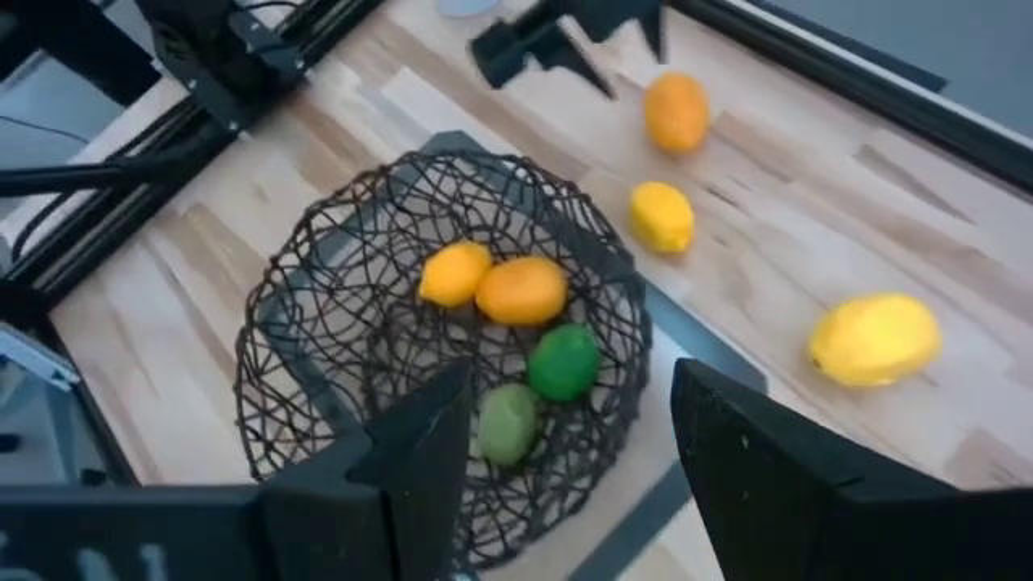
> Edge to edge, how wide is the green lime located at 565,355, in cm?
5.5 cm
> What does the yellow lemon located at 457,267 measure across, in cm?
4.8 cm
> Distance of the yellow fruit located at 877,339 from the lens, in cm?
35.4 cm
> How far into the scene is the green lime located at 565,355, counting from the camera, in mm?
398 mm
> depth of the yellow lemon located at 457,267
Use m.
0.450 m
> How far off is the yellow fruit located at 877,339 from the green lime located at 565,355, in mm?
214 mm
